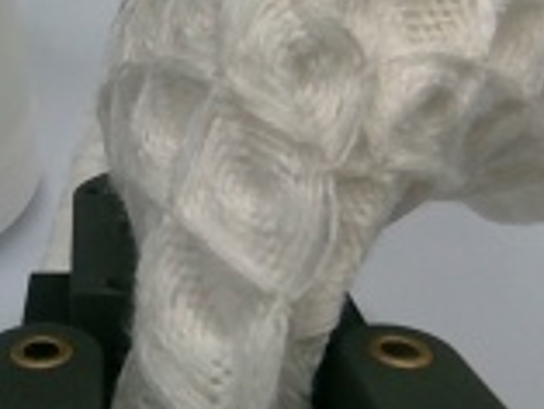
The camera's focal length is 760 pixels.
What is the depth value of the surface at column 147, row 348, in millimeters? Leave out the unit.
70
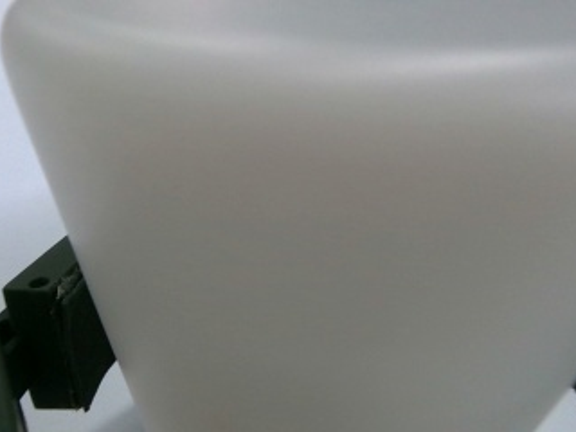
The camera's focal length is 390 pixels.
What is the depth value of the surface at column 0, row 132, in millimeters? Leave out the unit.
189
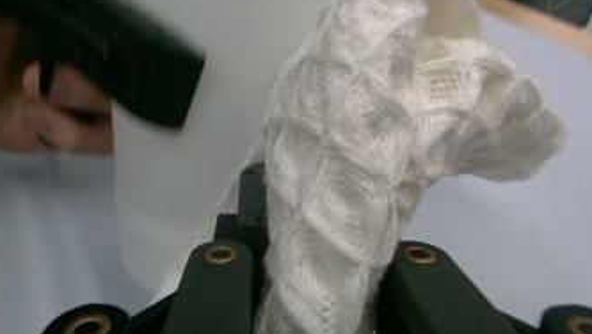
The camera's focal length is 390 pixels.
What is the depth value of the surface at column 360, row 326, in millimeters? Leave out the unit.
72
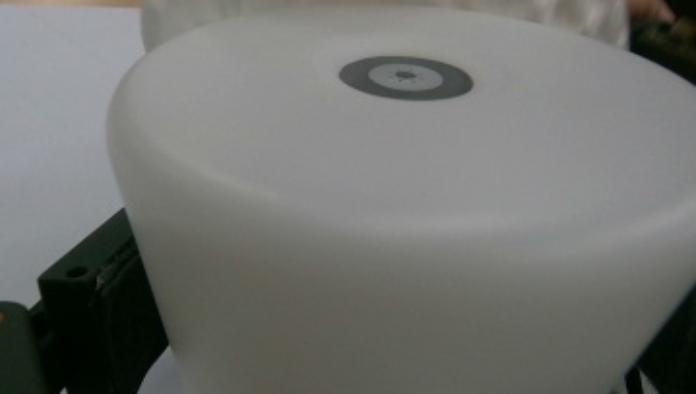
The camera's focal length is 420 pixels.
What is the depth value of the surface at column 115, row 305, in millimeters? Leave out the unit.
68
